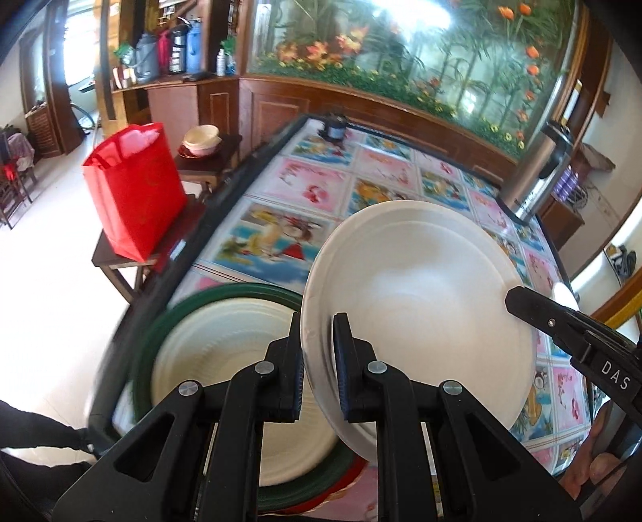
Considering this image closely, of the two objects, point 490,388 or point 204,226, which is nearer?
point 490,388

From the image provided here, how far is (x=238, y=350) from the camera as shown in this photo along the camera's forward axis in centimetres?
17.3

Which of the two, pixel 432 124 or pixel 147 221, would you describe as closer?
pixel 147 221

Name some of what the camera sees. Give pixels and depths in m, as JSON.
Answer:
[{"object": "table", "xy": [321, 180], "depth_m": 0.429}]

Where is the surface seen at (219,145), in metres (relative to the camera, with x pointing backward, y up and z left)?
(-0.903, 0.489, 0.427)

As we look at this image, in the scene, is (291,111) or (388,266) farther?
(291,111)

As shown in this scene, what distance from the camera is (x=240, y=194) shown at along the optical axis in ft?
1.226

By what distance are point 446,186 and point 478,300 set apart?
18.32 inches

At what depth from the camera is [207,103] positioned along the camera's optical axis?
107.8cm

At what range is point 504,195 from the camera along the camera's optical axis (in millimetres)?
520

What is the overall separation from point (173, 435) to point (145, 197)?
0.598m

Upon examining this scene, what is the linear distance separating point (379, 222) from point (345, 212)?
0.253 m

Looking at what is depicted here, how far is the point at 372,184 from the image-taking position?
45.1 cm

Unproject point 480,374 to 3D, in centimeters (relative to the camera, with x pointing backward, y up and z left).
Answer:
(-12.4, -7.3, -10.3)

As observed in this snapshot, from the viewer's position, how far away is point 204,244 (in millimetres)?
302

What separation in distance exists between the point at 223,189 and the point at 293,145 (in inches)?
8.48

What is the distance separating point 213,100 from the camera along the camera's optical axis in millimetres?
1086

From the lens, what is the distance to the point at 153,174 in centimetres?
45.9
